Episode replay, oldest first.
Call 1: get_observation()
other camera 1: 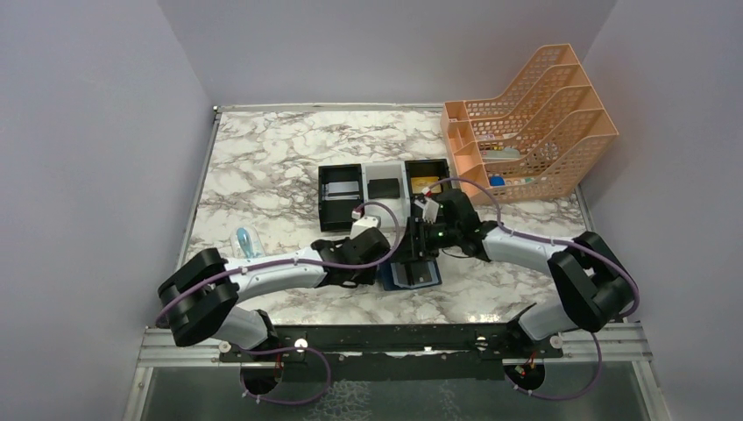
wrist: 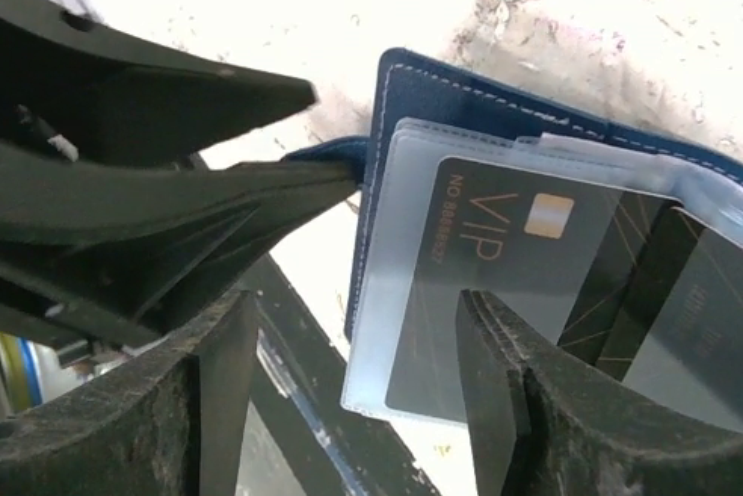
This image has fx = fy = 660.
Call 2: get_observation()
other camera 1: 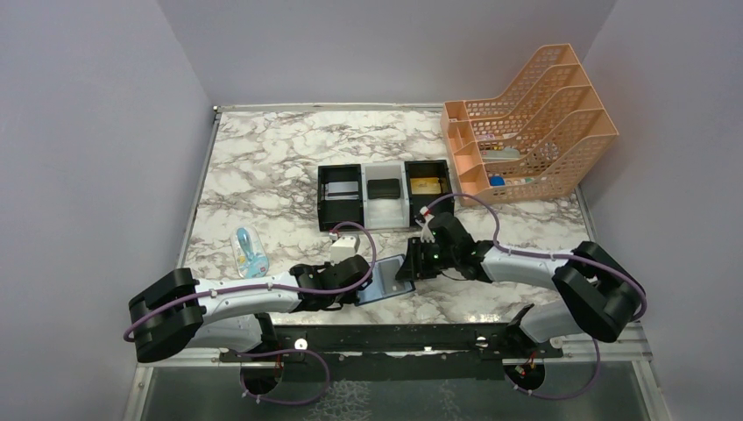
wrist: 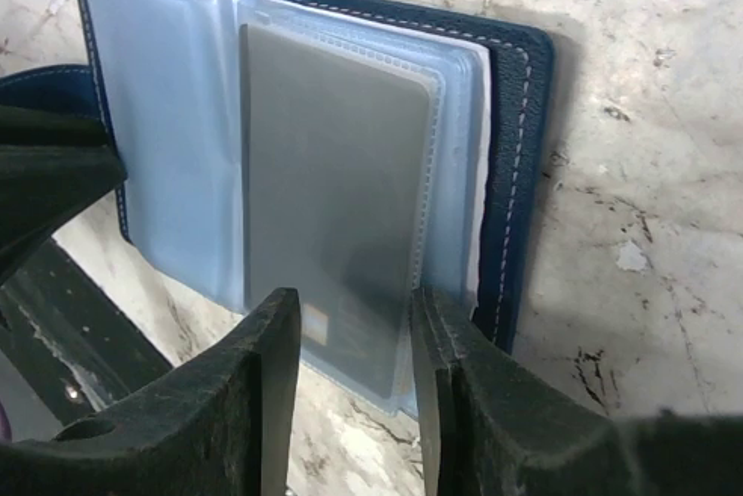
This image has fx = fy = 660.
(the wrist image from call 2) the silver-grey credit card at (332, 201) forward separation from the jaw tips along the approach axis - 2.2 cm
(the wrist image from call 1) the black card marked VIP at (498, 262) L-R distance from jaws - Right 3.3 cm
